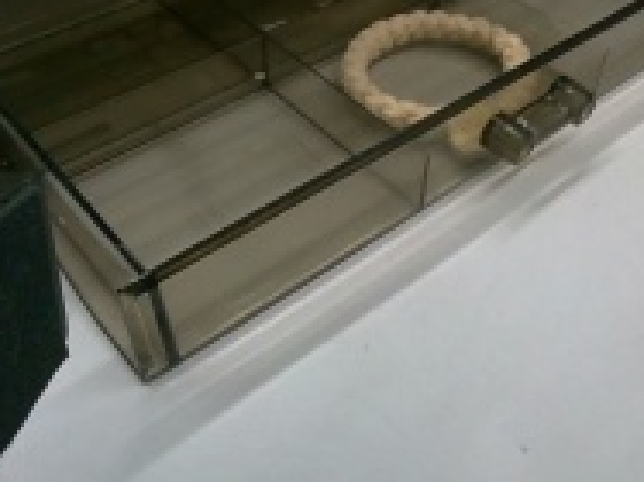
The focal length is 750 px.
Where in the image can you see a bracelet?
(439,77)

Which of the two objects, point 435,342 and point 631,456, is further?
point 435,342

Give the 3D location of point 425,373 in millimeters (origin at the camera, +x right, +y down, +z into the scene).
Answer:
(21, 27, 152)

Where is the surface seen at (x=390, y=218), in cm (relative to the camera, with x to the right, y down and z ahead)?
(1.7, -0.5, 17.8)

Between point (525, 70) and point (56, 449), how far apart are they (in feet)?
0.439

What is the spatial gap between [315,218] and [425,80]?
8.8 cm

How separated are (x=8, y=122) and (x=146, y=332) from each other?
0.055 metres

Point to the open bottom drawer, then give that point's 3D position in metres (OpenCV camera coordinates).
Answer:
[356,166], at (0.007, -0.016, 0.156)

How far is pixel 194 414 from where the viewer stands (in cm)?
14.7

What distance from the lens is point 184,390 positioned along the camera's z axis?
0.497 ft

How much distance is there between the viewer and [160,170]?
0.197m

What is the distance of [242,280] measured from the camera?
155 mm

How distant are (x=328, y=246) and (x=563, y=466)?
6.7 cm

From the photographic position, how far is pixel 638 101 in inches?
8.62

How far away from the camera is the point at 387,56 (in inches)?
9.25

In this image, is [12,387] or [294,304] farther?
[294,304]

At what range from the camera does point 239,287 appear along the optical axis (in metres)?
0.155

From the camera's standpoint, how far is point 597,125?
21.1 cm
